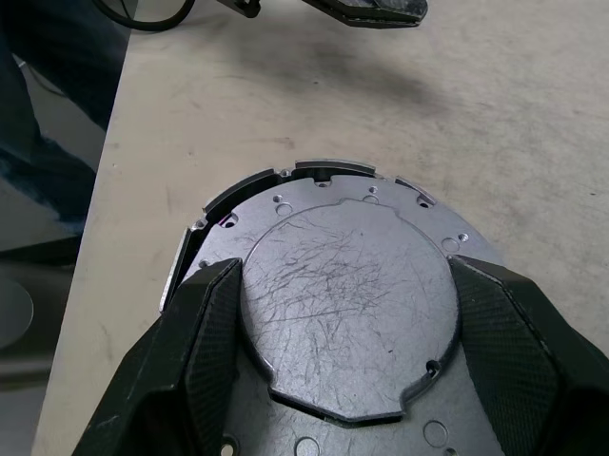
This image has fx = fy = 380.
Work out how far the lid at 346,304 is from the spot at pixel 168,139.
1) 0.130 meters 2) 0.074 meters 3) 0.397 meters 4) 0.227 meters
1
i need the depth for the lid at 346,304
1) 0.203 meters 2) 0.044 meters 3) 0.095 meters
3
need distance the spot at pixel 461,69 to the spot at pixel 363,100
1) 0.055 meters 2) 0.110 meters 3) 0.217 meters
1
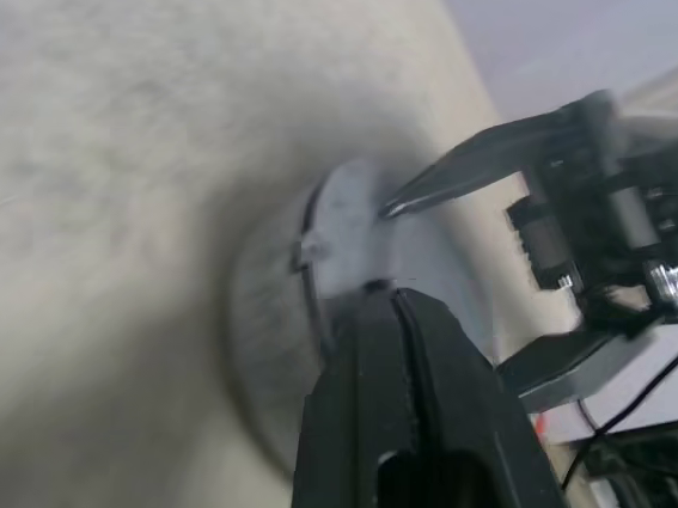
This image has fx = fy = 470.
Work out how far the motor housing at 270,332 is from the spot at pixel 183,38.
1) 0.107 meters 2) 0.224 meters 3) 0.051 meters
1
i need the depth for the motor housing at 270,332
1) 0.238 meters 2) 0.109 meters 3) 1.146 meters 4) 0.523 meters
2
need distance the spot at pixel 244,454 to the spot at pixel 521,242
1) 0.069 meters 2) 0.022 meters 3) 0.122 meters 4) 0.039 meters
3
